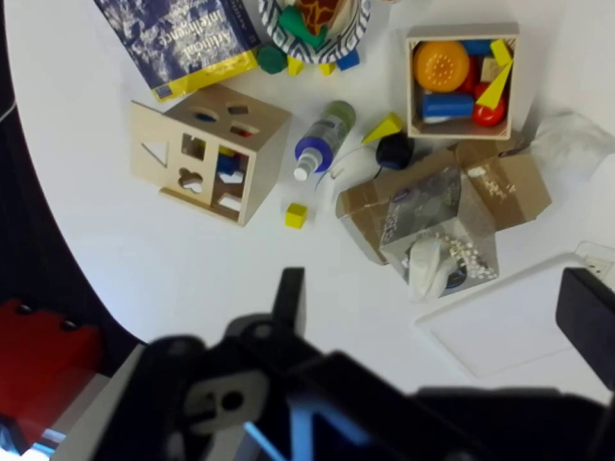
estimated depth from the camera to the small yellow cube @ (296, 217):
0.840 m
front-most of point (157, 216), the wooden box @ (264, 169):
The wooden box @ (264, 169)
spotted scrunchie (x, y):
No spotted scrunchie in this image
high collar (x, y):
No high collar in view
